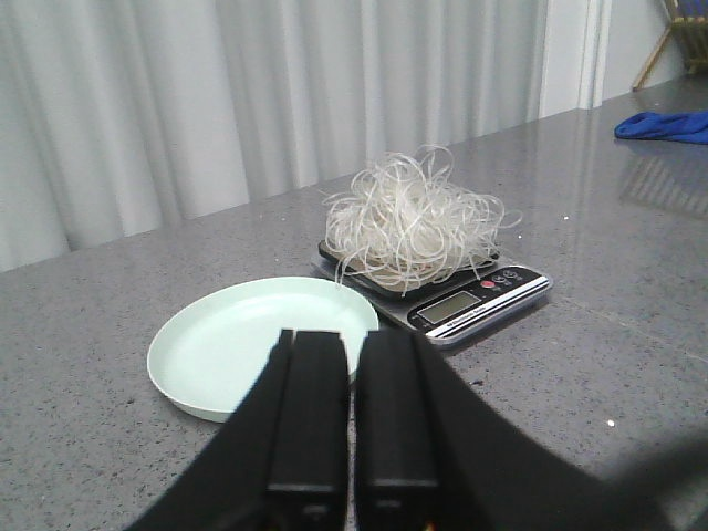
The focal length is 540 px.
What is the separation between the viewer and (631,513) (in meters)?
0.061

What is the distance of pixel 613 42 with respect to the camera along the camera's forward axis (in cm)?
117.8

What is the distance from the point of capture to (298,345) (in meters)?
0.105

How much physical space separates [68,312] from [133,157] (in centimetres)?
23.5

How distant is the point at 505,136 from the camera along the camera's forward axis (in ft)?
3.354

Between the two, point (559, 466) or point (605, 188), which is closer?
point (559, 466)

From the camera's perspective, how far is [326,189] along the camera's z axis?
0.831 meters

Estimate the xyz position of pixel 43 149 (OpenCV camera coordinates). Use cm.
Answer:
(-37.6, -11.0, 66.1)

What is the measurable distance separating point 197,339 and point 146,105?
39.0cm

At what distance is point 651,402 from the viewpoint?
1.195 feet

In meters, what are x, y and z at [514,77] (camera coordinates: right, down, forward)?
(0.312, -0.318, 1.063)

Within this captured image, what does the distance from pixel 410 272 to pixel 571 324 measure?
0.139 m

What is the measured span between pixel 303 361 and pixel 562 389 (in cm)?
33.3

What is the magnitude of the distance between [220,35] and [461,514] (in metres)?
0.741

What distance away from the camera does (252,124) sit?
81.6cm

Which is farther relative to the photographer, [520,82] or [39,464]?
[520,82]

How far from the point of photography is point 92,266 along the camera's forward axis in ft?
2.119

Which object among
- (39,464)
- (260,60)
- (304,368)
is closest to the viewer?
(304,368)

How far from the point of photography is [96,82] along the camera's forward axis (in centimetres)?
64.7

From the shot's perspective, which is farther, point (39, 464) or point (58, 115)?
point (58, 115)

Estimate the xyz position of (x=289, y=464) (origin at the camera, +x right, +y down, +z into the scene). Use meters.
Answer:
(-0.009, 0.030, 0.074)

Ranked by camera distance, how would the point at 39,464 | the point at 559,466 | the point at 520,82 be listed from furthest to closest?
the point at 520,82 → the point at 39,464 → the point at 559,466

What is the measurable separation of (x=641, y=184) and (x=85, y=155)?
2.381 ft
